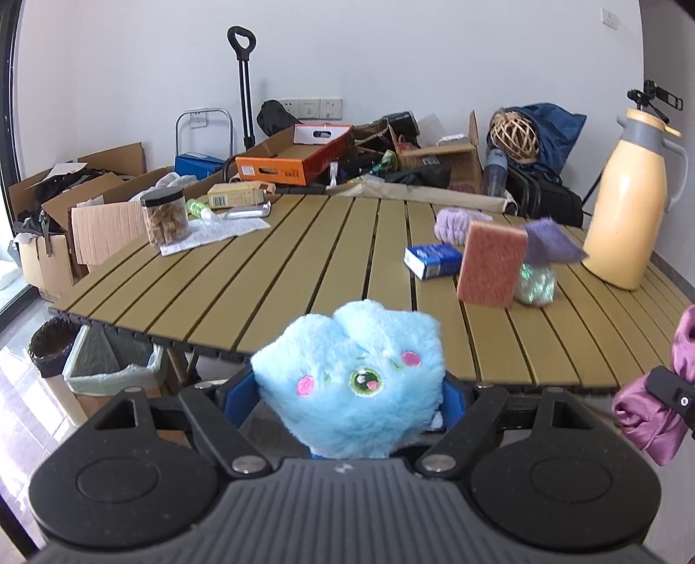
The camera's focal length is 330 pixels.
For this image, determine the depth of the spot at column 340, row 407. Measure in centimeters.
It's about 10.6 cm away.
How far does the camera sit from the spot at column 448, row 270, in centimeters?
It's about 42.6 cm away.
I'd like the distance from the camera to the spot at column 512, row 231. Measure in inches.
The spot at column 512, row 231 sits about 12.8 in away.
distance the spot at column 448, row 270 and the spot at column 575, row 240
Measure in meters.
roughly 0.422 m
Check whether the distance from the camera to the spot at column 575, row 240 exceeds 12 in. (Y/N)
Y
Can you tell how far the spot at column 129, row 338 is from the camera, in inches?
Looks like 12.8 in.
